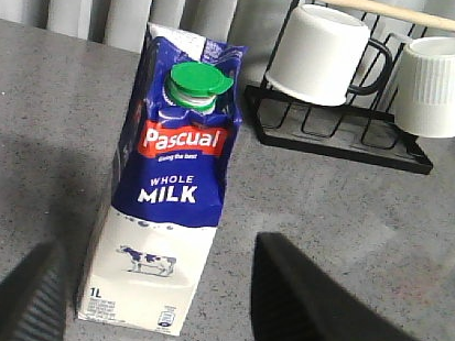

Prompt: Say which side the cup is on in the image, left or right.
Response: Right.

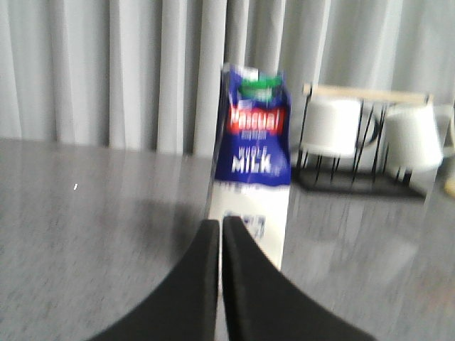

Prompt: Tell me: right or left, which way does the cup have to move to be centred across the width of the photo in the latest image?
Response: Left.

